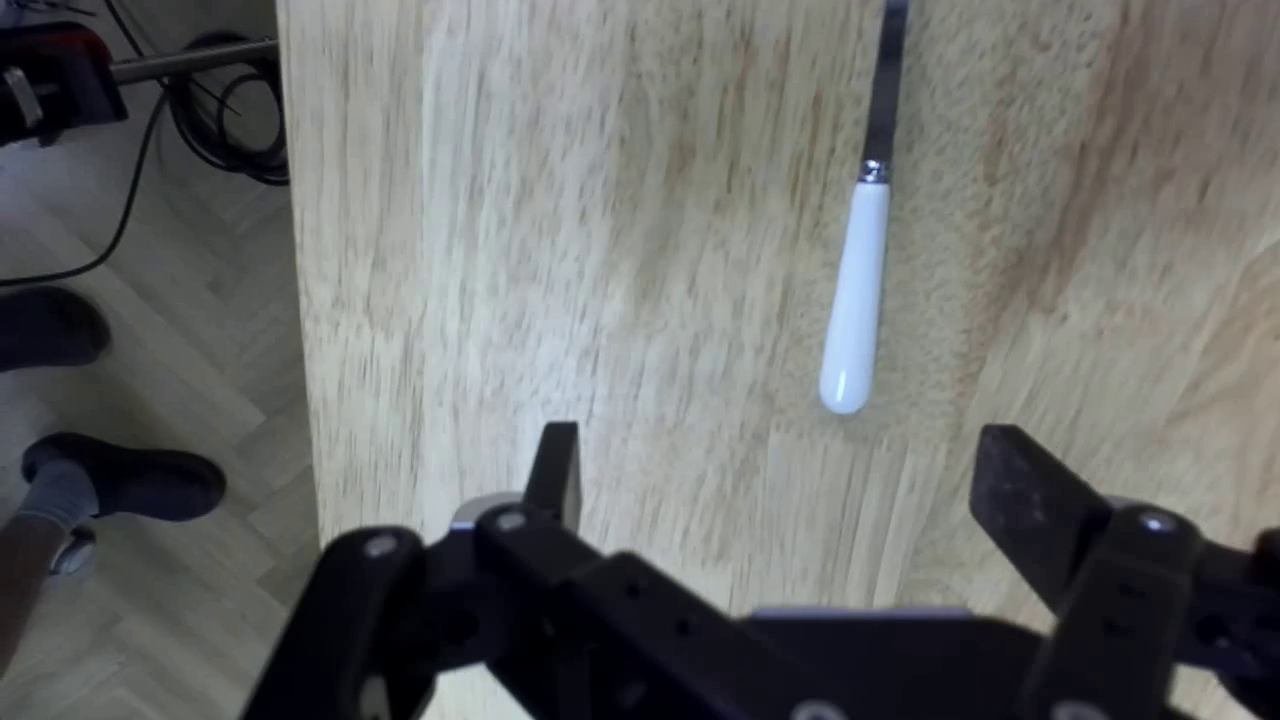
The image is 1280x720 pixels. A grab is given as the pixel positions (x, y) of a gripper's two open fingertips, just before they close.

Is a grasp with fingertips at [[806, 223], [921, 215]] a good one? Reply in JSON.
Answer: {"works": true}

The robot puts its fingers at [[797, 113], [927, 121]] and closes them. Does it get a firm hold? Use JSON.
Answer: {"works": false, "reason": "slips"}

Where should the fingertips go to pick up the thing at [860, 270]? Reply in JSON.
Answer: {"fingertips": [[792, 275], [924, 286]]}

